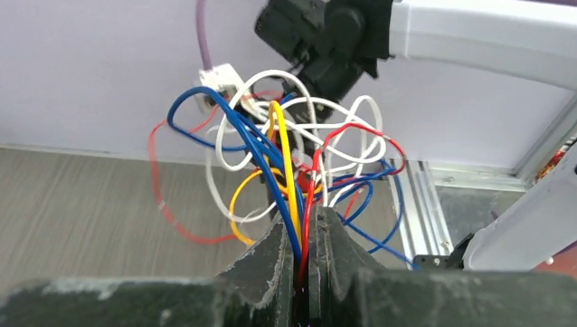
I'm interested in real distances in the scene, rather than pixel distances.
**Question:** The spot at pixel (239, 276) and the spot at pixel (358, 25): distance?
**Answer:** 29.0 cm

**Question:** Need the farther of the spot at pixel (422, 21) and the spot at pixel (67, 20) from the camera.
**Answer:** The spot at pixel (67, 20)

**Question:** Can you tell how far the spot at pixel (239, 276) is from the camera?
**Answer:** 8.0 cm

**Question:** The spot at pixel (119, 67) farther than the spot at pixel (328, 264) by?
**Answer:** 52.1 cm

